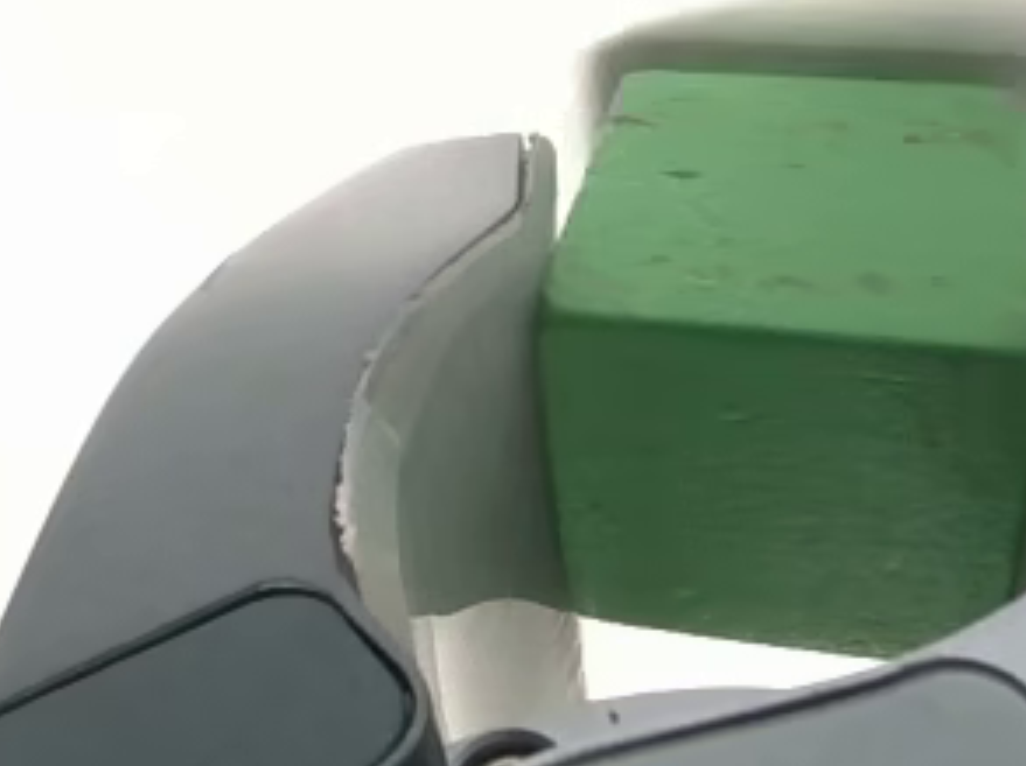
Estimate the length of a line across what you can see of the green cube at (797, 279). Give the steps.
Physical span ≈ 5.1 cm
Edges: (779, 641), (807, 79)
Span in the image = √((807 − 779)² + (641 − 79)²) = 563 px
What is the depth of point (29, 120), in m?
0.170
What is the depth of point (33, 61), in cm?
16.5
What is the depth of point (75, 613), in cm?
7.4
